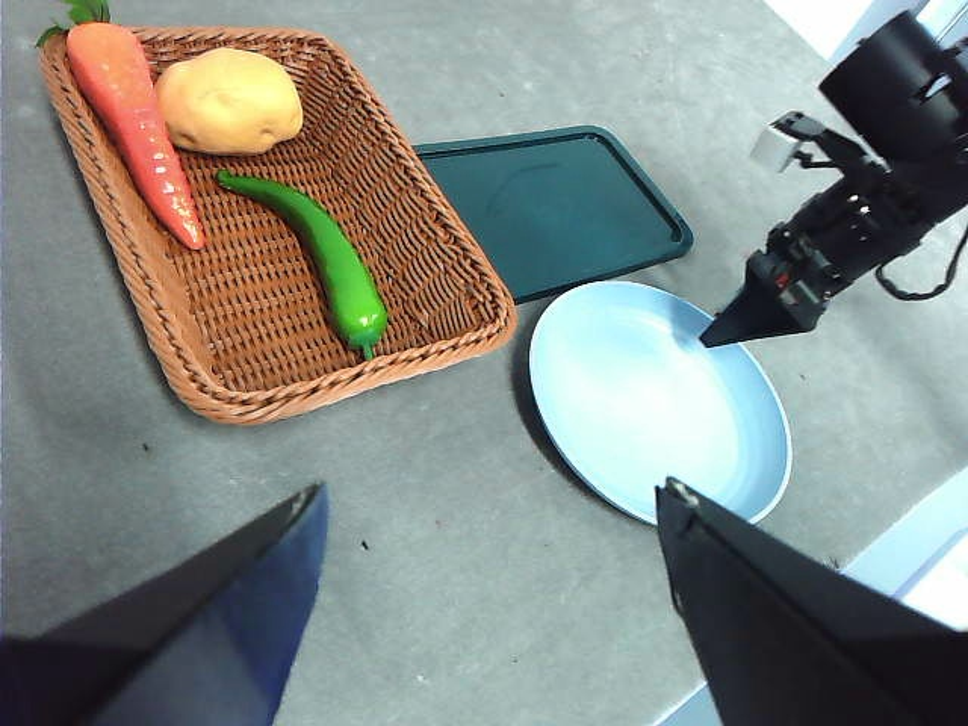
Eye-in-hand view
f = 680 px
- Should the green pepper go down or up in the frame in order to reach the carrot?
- up
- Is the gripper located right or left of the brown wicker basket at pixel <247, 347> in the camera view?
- right
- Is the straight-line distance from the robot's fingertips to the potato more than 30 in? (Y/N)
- N
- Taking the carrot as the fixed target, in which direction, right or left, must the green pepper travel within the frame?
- left
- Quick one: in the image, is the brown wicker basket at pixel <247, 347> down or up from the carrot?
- down
